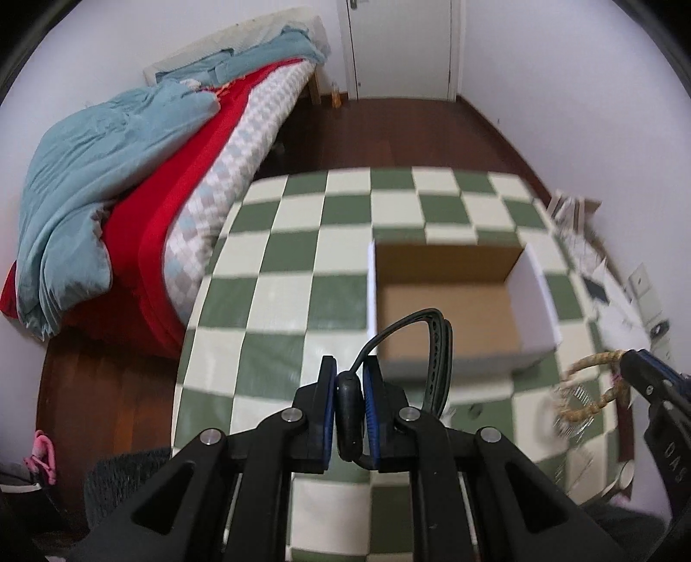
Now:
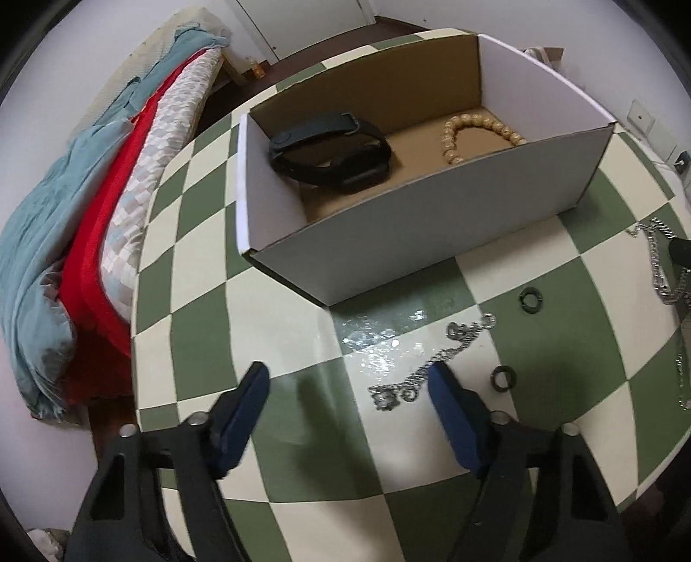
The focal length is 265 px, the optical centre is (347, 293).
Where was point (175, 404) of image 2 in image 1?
[232, 397]
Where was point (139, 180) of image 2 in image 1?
[218, 178]
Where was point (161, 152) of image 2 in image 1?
[244, 160]
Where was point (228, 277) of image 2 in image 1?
[307, 330]
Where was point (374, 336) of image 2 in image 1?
hidden
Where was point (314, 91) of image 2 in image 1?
[415, 246]
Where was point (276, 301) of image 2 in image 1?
[341, 362]
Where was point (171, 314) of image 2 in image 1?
[245, 331]
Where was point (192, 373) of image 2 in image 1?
[258, 381]
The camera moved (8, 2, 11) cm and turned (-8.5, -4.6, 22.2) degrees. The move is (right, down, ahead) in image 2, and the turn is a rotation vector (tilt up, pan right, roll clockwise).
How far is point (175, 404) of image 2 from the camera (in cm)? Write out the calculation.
Same point in image 1: (232, 397)
Lens distortion: too large to triangulate
Depth by eye ~ 17.1 cm
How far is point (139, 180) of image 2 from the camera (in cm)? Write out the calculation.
Same point in image 1: (218, 178)
Lens distortion: too large to triangulate
Depth by eye ~ 35.9 cm
